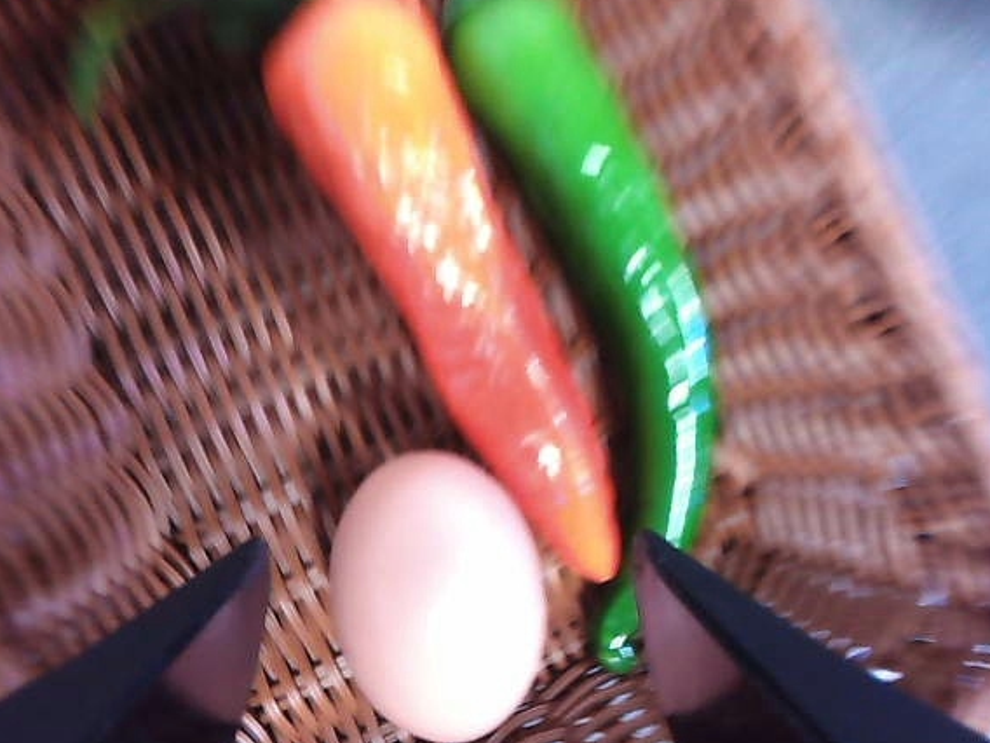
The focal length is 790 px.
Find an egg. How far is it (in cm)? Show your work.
Location: (434, 569)
Endpoints: (416, 454), (457, 741)
Size in pixels = sqrt((457 - 416)^2 + (741 - 454)^2) = 290 px
Physical size ≈ 5.6 cm
Distance = focal length * physical size / size in pixels = 790 * 5.6 / 290 = 15.3 cm
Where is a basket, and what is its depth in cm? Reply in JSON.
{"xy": [152, 363], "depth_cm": 18.3}
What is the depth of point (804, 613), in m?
0.19
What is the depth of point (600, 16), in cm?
18.6
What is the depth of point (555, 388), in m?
0.18
